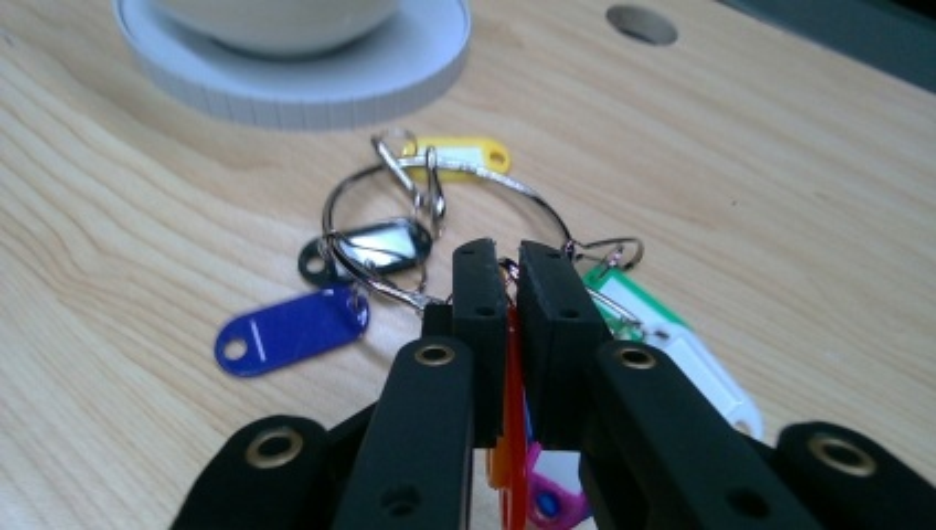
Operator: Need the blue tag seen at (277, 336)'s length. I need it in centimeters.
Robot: Probably 5 centimeters.
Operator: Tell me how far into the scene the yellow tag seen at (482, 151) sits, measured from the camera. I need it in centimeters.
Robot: 21 centimeters from the camera.
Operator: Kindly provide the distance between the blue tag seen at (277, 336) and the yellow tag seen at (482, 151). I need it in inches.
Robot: I'd say 5 inches.
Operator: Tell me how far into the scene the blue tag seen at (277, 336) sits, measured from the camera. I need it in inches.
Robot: About 6 inches from the camera.
